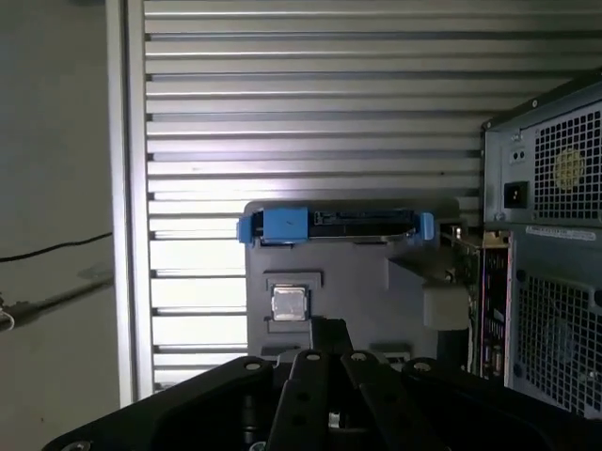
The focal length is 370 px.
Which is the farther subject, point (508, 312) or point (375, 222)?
point (508, 312)

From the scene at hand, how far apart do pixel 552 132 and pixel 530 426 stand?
11.19 inches

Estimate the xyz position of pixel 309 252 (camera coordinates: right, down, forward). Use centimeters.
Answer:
(0.8, 2.2, 37.1)

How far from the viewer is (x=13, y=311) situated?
46.7 cm

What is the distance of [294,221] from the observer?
21.9 centimetres

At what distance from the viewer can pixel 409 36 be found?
1.213 ft

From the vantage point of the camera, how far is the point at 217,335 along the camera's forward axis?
15.07 inches

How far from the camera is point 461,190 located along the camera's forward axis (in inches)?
14.90

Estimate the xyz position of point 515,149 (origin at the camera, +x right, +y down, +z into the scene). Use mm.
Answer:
(198, -74, 340)

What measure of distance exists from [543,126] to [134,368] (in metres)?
0.446

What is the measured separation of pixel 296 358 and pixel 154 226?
1.007 feet

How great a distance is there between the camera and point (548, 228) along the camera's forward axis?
27.6 centimetres

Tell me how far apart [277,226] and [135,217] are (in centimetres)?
22.1

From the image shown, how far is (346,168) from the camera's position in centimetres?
37.6

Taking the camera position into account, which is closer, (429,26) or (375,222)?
(375,222)

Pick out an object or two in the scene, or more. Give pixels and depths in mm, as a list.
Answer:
- grey parts holder [367,283]: 373 mm
- small square silver processor [289,303]: 362 mm

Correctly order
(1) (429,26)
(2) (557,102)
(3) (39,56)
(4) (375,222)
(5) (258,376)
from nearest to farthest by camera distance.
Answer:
(5) (258,376), (4) (375,222), (2) (557,102), (1) (429,26), (3) (39,56)

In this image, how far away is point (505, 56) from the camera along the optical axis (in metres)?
0.371
